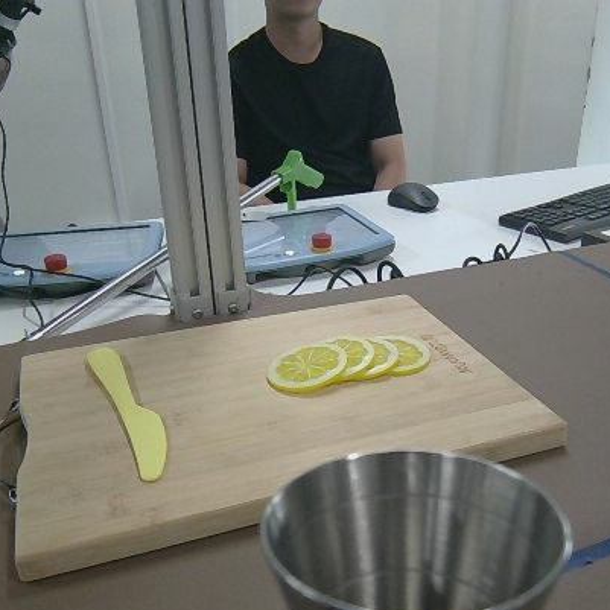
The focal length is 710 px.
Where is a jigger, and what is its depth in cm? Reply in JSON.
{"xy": [419, 562], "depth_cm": 14.3}
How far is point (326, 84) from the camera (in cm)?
167.1
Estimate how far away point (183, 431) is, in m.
0.447
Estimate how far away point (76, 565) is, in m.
0.361
